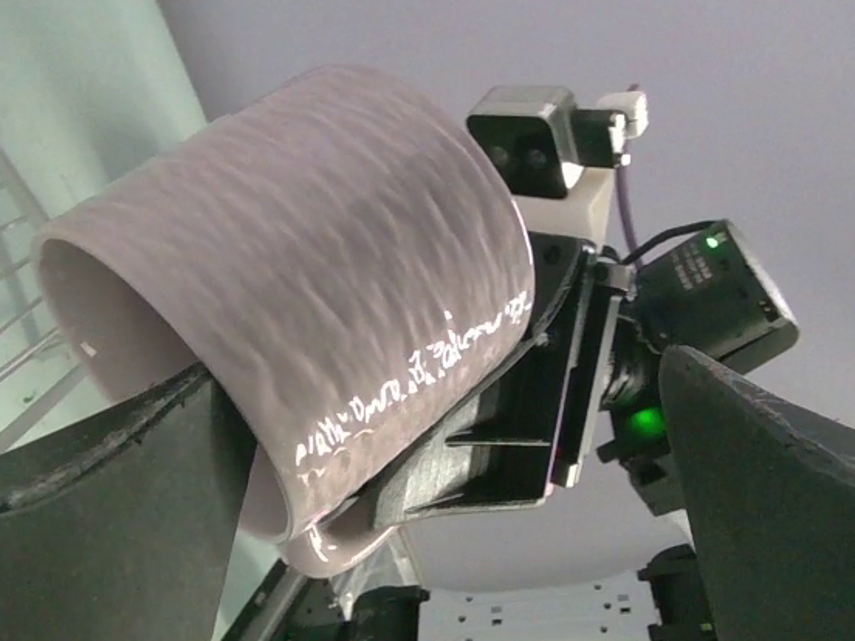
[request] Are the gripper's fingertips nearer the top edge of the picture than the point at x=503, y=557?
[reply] yes
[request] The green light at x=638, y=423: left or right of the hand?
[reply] right
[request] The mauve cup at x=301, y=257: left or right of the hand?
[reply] left
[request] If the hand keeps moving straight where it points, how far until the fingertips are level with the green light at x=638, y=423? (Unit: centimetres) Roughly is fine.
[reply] 8
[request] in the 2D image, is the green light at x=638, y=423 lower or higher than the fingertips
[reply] lower
